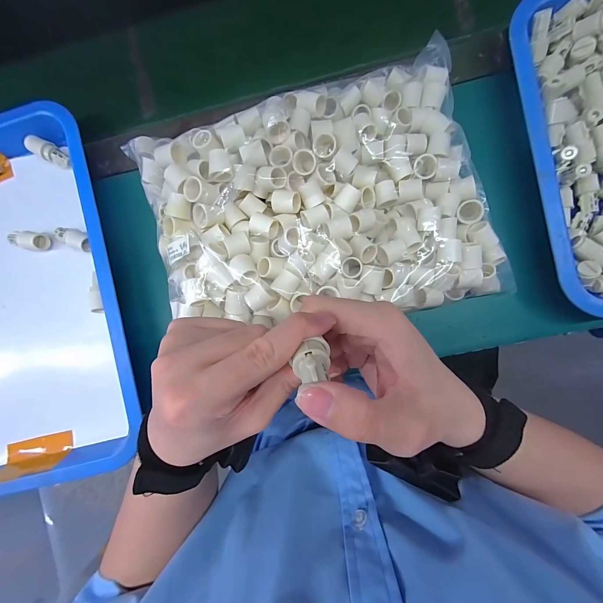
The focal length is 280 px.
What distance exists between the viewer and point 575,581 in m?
0.143

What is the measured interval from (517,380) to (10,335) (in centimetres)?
148.2

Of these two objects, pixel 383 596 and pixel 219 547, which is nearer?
pixel 383 596

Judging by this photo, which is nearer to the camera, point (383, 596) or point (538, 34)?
point (383, 596)

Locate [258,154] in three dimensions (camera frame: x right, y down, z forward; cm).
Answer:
(-4.2, -14.1, 26.9)

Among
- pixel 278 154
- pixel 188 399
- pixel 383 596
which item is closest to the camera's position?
pixel 188 399

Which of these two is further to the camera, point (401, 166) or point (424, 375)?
point (401, 166)

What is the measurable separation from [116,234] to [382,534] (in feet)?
1.361

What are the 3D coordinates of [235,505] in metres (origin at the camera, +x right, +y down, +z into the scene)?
(-0.060, 0.185, 0.252)

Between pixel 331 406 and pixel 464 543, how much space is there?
0.424ft

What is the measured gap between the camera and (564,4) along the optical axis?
0.282m

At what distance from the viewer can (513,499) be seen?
19.7 centimetres

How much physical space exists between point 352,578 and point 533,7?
1.699 ft

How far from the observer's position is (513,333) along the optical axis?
31.4cm

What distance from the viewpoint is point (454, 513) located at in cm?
18.1

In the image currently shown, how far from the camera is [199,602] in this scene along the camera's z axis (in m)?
0.188

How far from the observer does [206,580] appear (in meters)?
0.200

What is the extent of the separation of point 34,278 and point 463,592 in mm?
675

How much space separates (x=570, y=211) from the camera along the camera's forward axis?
29.6cm

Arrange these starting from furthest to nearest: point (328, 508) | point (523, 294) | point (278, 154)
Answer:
point (523, 294) → point (278, 154) → point (328, 508)

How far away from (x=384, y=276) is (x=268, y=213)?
13.6cm

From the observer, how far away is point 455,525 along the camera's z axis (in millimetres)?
172

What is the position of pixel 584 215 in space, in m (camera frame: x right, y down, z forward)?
(0.296, -0.090, 0.292)
